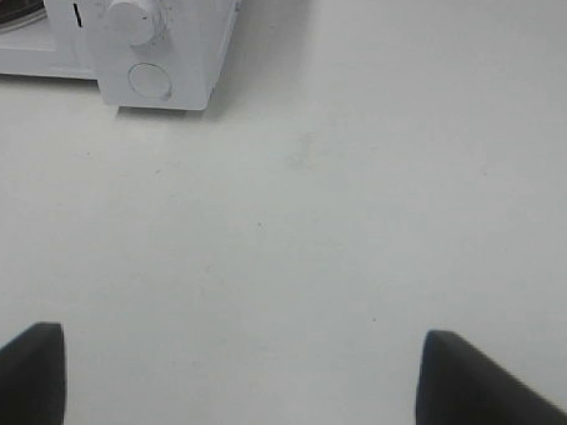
### Find the distance between the microwave at x=129, y=11 and the camera.
roughly 45.2cm

### Find the distance between the round button at x=149, y=80 and the camera.
roughly 51.3cm

### Tell me the horizontal and vertical moves to align the end effector with the microwave at x=129, y=11.
7.8cm to the left and 4.4cm up

### What is the lateral distance, with direction, from the gripper tips to the round button at x=149, y=80?
7.3cm to the left

